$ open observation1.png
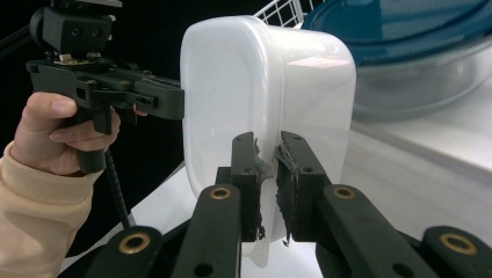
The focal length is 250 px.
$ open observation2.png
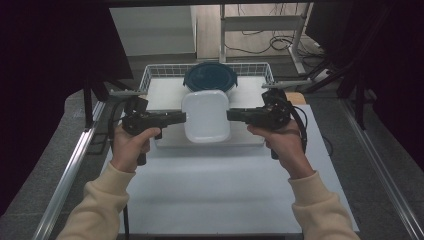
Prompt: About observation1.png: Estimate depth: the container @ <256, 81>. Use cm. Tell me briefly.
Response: In camera coordinates, the container @ <256, 81> has a depth of 12.1 cm.

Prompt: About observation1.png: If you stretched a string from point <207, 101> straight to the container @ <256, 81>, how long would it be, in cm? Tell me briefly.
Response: As the crow flies, point <207, 101> to the container @ <256, 81> is 7.0 cm.

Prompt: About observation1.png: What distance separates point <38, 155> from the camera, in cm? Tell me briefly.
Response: Measured from the camera, point <38, 155> is 24.3 cm away.

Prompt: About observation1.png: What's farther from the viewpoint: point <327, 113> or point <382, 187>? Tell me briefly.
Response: Of point <327, 113> and point <382, 187>, the more remote from the camera is point <382, 187>.

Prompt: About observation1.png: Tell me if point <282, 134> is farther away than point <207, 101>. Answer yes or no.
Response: No

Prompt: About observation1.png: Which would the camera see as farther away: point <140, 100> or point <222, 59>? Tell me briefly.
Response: Of the two, point <140, 100> and point <222, 59>, the farther is point <140, 100>.

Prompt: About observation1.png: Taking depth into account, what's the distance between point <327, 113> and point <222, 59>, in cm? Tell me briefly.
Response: Point <327, 113> and point <222, 59> sit about 7.5 cm from each other.

